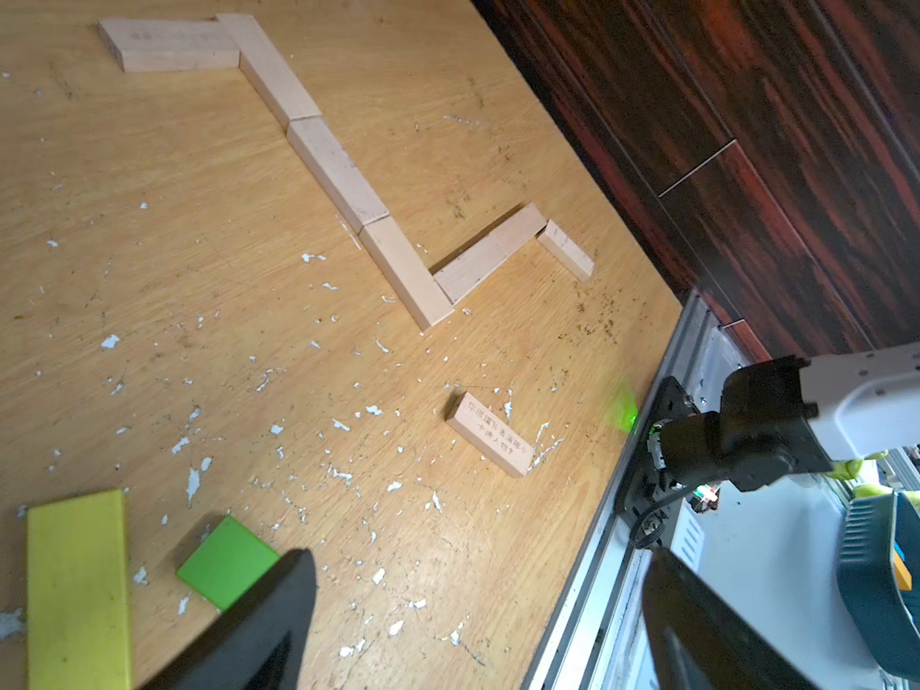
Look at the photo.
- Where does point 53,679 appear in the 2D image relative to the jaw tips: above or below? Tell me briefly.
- Point 53,679 appears below the jaw tips in the 2D image.
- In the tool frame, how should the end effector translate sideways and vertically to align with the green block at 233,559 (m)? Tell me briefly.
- Go 0.116 meters to the left and 0.084 meters down.
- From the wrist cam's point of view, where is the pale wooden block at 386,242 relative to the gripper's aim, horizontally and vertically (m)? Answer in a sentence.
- The move is 0.065 meters to the left and 0.020 meters up.
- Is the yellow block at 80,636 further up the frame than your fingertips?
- No.
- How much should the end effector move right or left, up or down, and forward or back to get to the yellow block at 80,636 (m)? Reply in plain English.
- 0.158 meters to the left, 0.079 meters down and 0.028 meters forward from the fingertips.
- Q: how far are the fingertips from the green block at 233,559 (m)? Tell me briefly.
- Distance is 0.156 meters.
